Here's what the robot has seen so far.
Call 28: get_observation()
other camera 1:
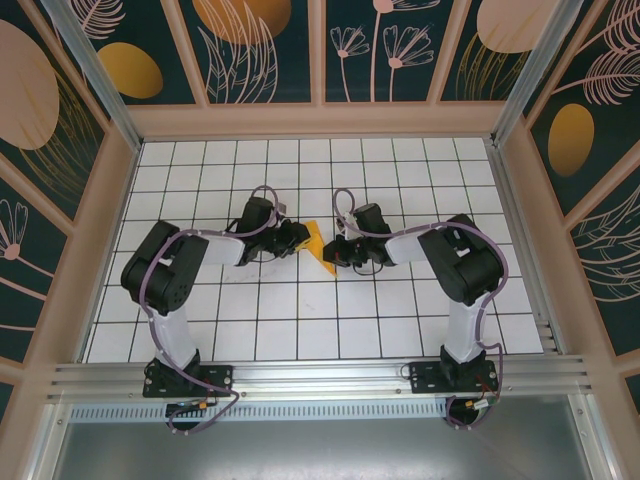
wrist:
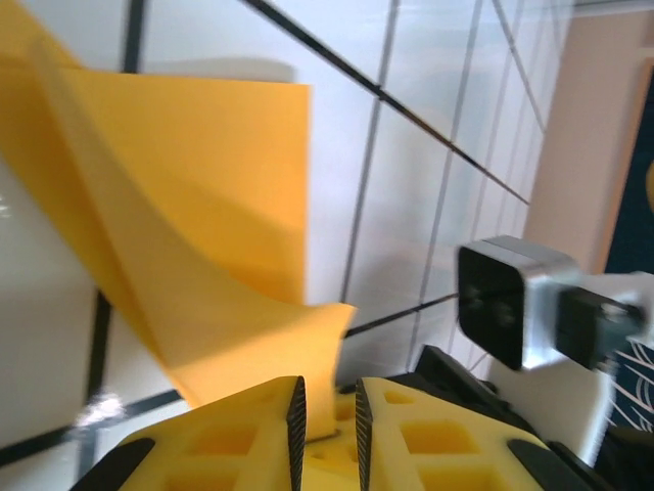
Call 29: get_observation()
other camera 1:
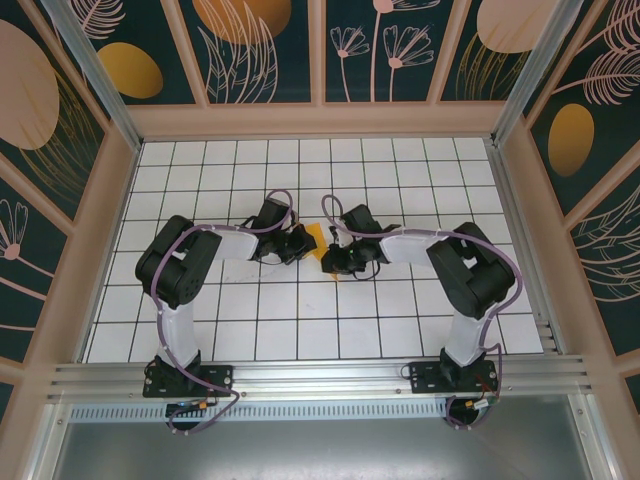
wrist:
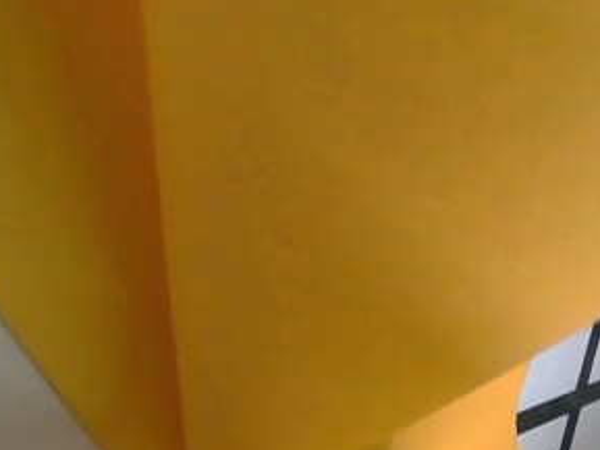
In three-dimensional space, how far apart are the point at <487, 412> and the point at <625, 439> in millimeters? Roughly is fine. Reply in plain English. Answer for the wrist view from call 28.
About 89 millimeters.
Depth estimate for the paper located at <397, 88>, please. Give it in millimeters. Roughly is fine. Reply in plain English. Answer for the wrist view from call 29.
Depth: 75 millimeters.
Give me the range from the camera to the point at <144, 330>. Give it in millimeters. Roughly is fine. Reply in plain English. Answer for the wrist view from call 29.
Looks like 66 millimeters.
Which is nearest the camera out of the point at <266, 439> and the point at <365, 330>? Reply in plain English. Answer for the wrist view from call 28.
The point at <266, 439>, by the look of it.
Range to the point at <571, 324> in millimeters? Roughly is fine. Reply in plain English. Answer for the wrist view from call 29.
Maybe 114 millimeters.
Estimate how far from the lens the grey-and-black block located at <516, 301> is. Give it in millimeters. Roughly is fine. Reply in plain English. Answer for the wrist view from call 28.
Maybe 138 millimeters.
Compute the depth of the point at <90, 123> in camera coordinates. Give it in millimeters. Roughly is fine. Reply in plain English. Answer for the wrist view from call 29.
The point at <90, 123> sits about 57 millimeters away.
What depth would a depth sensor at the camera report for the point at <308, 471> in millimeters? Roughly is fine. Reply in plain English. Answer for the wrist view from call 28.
Estimated at 127 millimeters.
